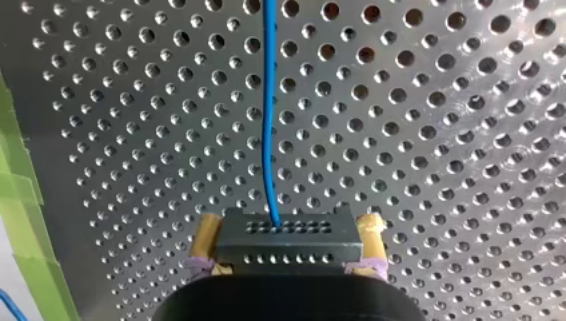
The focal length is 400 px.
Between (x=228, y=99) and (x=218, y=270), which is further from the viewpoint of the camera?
(x=228, y=99)

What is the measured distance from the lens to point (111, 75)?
24.1 cm

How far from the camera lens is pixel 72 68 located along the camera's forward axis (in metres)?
0.243

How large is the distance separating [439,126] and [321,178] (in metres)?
0.078

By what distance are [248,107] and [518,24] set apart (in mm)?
143

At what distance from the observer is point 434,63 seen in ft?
0.673

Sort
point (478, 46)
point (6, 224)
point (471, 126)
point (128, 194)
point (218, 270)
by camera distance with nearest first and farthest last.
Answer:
point (218, 270) < point (478, 46) < point (471, 126) < point (128, 194) < point (6, 224)

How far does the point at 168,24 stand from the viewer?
21.8 centimetres

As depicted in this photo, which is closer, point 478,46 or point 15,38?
point 478,46

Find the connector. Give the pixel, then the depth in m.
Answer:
[287,241], 0.115 m

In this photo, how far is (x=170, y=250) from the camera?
1.045ft

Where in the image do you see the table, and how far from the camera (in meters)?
(433, 134), 0.229 meters

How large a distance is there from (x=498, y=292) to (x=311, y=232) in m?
0.227

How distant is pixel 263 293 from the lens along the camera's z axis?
0.253ft

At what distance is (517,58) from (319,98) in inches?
3.91

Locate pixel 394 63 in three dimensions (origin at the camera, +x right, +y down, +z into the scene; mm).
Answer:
(57, -56, 209)

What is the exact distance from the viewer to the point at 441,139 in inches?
8.95

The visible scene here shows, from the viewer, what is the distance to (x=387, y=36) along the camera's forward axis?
205 millimetres

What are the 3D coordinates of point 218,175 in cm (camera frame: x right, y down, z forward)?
(-4.5, 0.3, 26.9)
